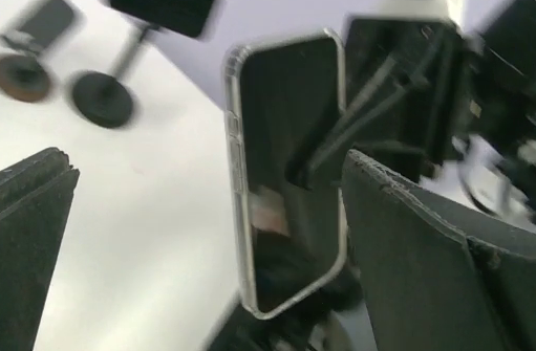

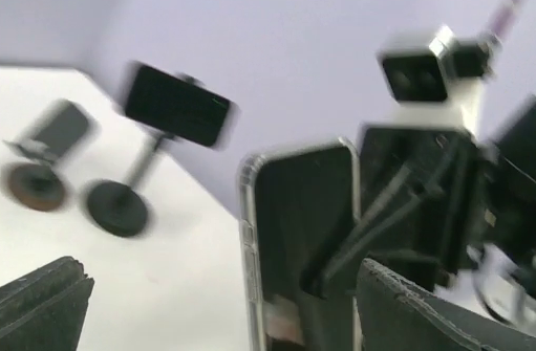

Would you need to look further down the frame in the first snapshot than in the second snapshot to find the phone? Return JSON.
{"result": "no"}
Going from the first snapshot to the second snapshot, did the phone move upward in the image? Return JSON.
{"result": "no"}
